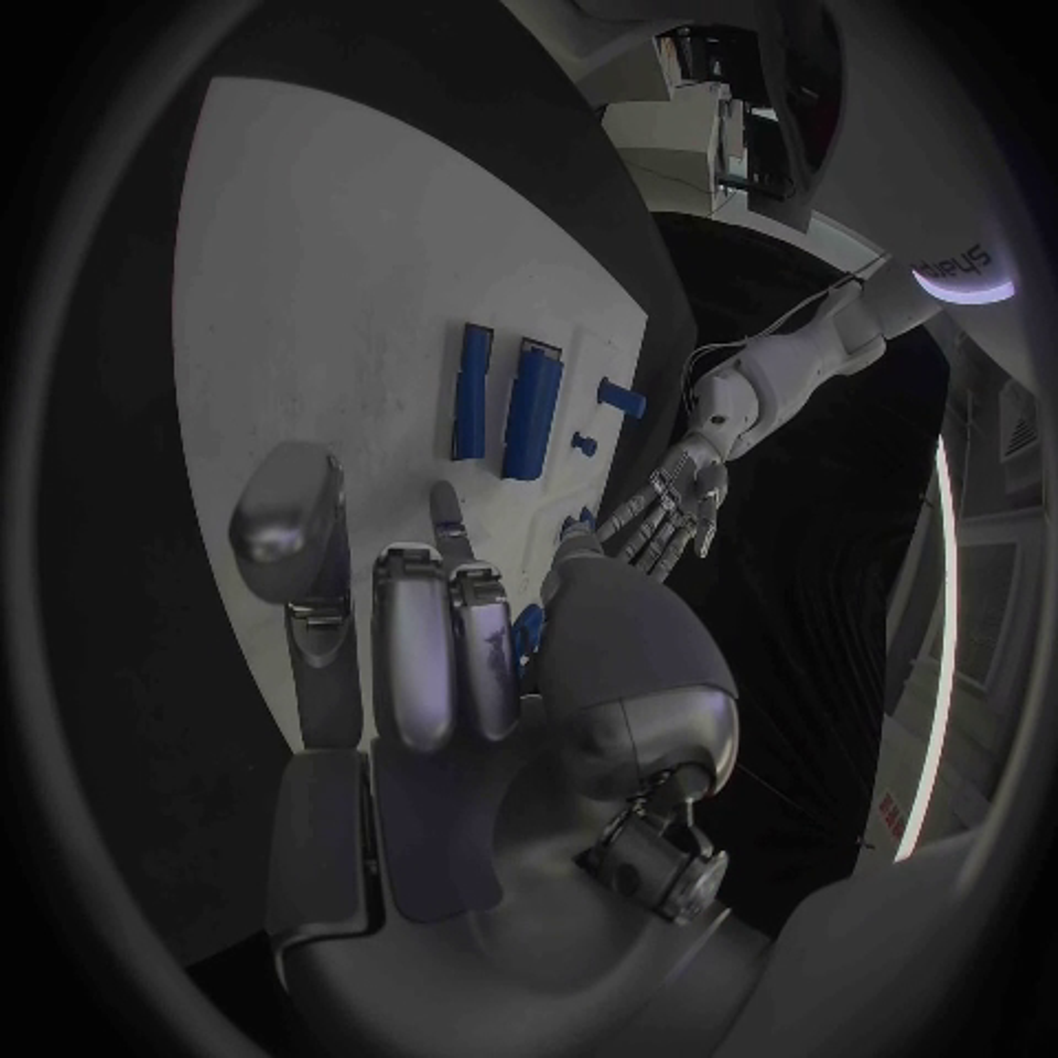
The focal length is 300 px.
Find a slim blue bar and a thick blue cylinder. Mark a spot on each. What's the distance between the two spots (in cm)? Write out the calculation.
Slim blue bar: at (468, 439), depth ≈ 16.0 cm
Thick blue cylinder: at (534, 395), depth ≈ 17.0 cm
Difference across the image ≈ 4.4 cm
Depth difference = 17.0 - 16.0 = 1.0 cm
Straight-line distance = sqrt(difference across the image^2 + depth difference^2) = sqrt(4.4^2 + 1.0^2) = 4.5 cm
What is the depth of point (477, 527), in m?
0.215
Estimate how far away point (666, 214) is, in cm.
94.6
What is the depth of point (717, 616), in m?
0.809
